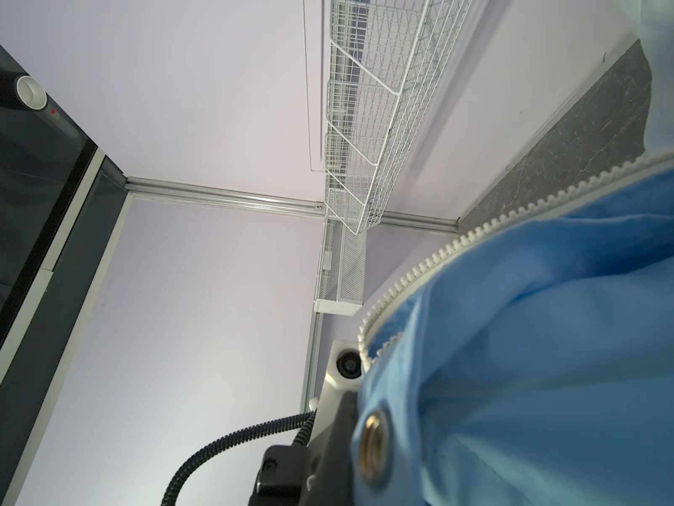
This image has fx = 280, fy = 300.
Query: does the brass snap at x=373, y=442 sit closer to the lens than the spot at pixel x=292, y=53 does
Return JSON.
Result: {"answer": true}
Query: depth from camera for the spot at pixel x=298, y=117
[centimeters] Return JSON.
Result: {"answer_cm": 54.4}
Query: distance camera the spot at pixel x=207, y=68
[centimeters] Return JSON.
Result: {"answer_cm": 48.3}
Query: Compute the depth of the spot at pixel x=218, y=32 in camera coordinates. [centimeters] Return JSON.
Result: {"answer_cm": 42.4}
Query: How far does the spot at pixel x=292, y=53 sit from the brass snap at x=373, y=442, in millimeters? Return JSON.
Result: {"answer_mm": 496}
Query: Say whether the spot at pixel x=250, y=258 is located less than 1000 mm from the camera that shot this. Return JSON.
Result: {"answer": true}
